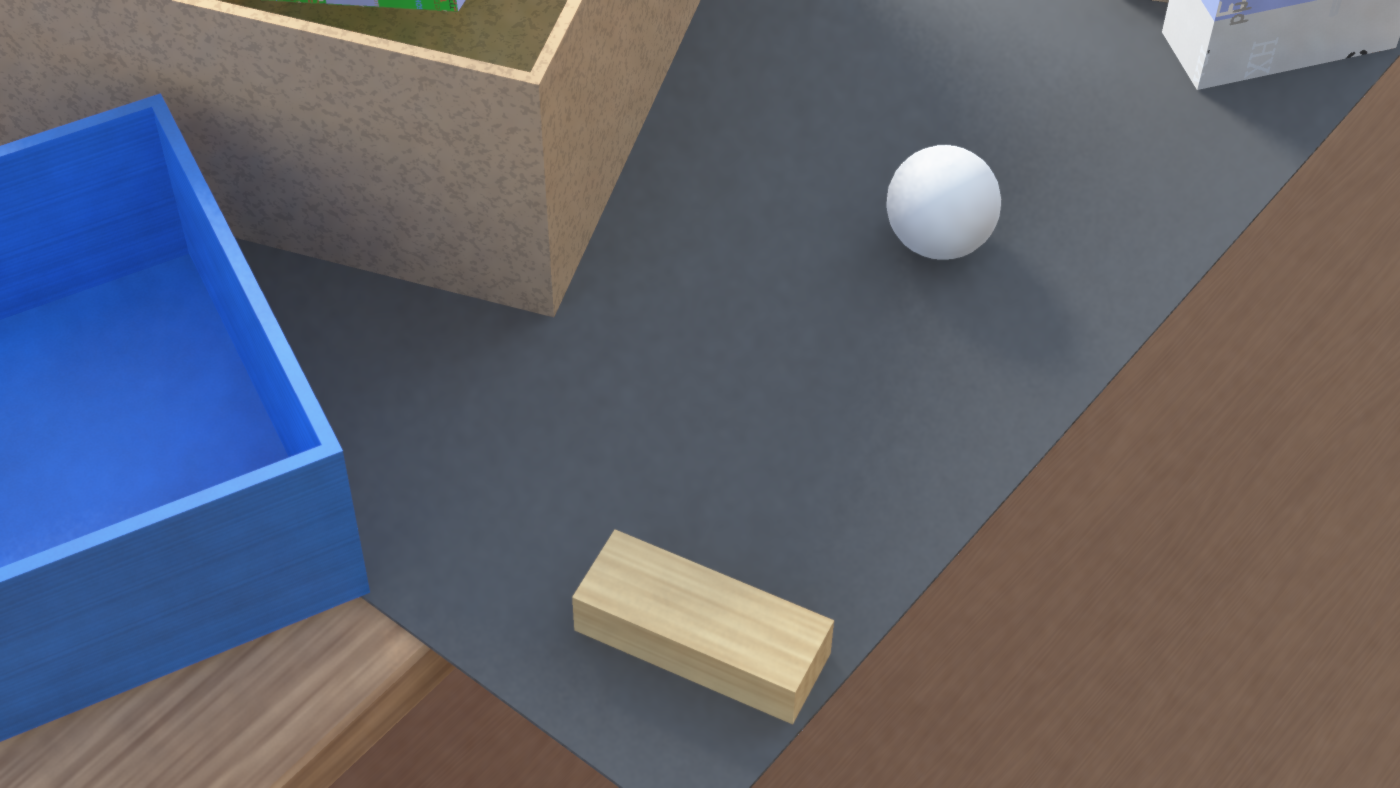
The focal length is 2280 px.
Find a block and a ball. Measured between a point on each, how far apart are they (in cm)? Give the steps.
Block: at (703, 625), depth ≈ 74.2 cm
Ball: at (943, 202), depth ≈ 83.5 cm
Offset in the image plane ≈ 17.0 cm
Depth offset = 83.5 - 74.2 = 9.3 cm
Total distance = √(offset in the image plane² + depth offset²) = √(17.0² + 9.3²) = 19.4 cm
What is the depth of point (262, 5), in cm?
94.7
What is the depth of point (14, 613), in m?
0.69
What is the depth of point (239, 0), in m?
0.95
